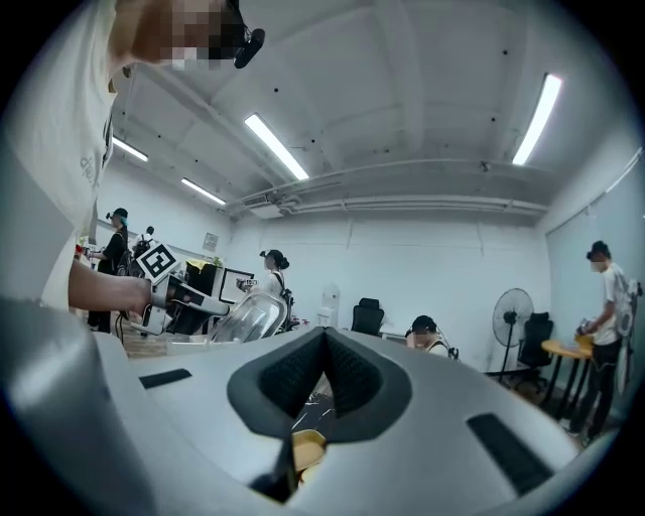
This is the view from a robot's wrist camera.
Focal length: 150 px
What's the camera's distance to point 183,251? Tell me briefly.
Roughly 361 centimetres.
How far apart, point to point, are point 183,251 and point 422,207? Tell me briefly.
~603 centimetres
For this image, determine the depth of point 336,198. Answer in a sentence.
The depth is 320 centimetres.
Estimate, in the real 3D scene, the distance from point 449,287 to point 336,198. Tell me briefly.
Roughly 275 centimetres in a straight line.
Say the depth of point 422,207. Tell me briefly.
218 centimetres from the camera.
Which is at less depth: point 449,287 or point 267,148? Answer in a sentence.
Point 449,287 sits closer.
